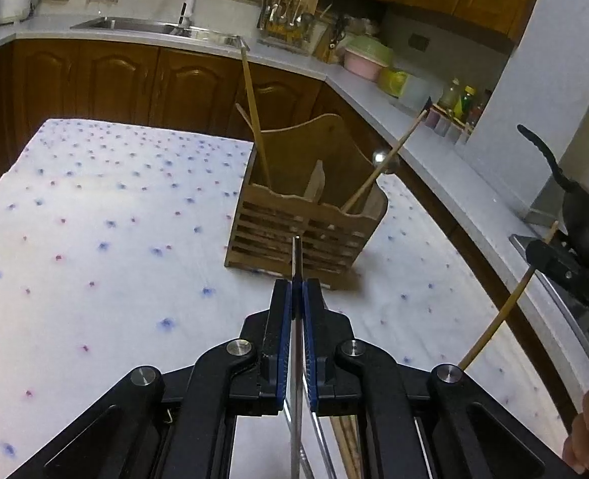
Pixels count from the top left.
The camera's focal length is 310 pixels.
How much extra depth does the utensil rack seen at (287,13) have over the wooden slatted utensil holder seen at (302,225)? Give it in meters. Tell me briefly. Close to 0.930 m.
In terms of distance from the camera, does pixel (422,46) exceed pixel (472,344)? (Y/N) Y
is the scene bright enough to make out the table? yes, it's well lit
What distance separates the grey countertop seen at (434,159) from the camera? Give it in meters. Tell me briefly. The grey countertop seen at (434,159) sits about 0.782 m away.
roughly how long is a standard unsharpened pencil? A standard new pencil is about 19 cm long.
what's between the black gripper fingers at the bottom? a long thin utensil, pointing upright
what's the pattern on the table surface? It's white with small scattered blue and pink spots.
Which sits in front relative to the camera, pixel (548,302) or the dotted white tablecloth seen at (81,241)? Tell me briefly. Going with the dotted white tablecloth seen at (81,241).
